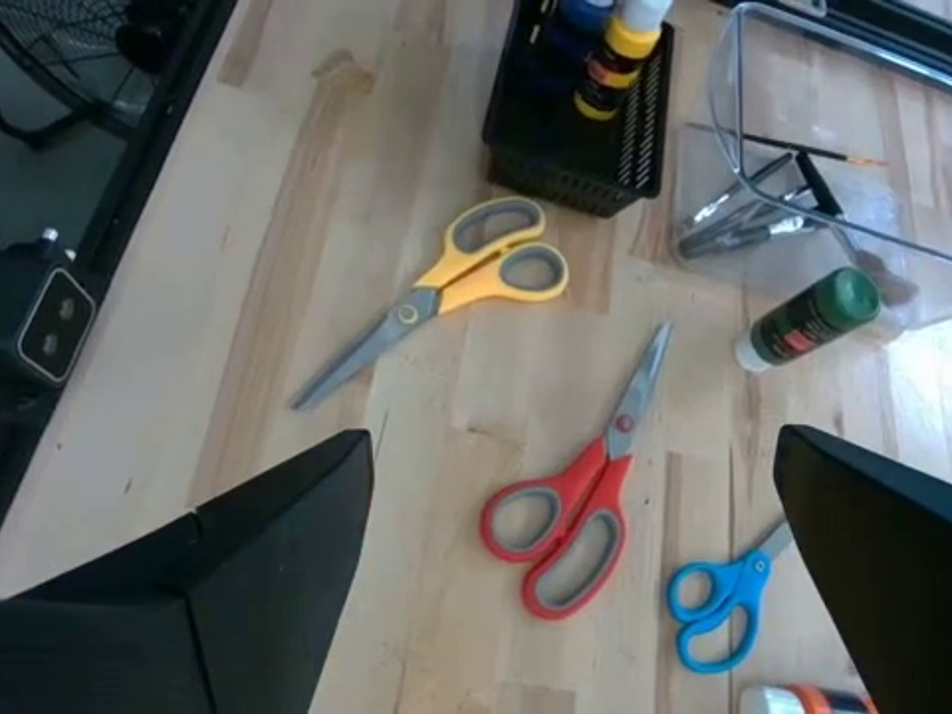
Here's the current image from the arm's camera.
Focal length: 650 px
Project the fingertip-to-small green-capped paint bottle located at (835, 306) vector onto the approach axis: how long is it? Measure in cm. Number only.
23.3
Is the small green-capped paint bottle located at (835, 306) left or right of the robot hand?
right
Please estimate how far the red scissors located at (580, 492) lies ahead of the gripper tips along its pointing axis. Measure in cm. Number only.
21.0
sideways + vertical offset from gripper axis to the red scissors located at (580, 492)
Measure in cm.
1.7 right; 14.2 down
